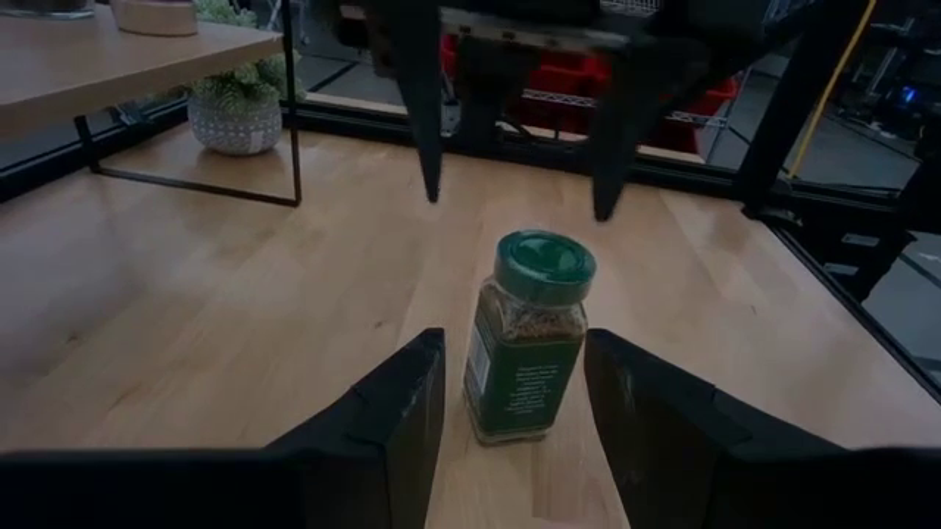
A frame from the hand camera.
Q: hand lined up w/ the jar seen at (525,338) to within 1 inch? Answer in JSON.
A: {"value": false}
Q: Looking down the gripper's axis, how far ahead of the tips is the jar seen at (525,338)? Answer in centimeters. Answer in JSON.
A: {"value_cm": 8.2}
